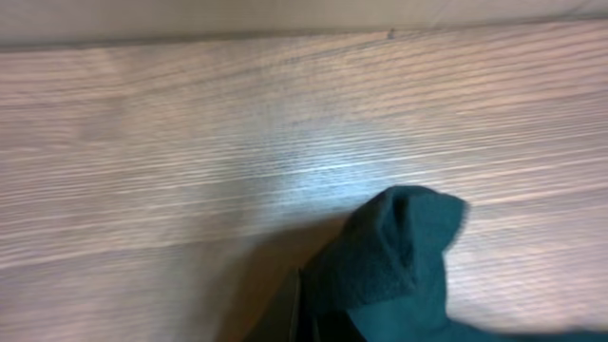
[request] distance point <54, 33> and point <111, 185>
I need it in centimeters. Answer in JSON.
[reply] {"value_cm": 12.3}
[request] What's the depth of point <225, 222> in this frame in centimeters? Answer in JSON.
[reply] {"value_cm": 23.0}
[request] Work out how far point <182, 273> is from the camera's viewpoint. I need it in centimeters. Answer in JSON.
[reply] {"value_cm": 22.1}
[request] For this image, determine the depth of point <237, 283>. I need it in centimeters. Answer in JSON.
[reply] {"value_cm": 22.2}
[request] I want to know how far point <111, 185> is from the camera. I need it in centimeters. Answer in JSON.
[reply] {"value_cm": 23.0}
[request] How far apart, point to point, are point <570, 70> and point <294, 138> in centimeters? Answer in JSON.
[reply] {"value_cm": 26.0}
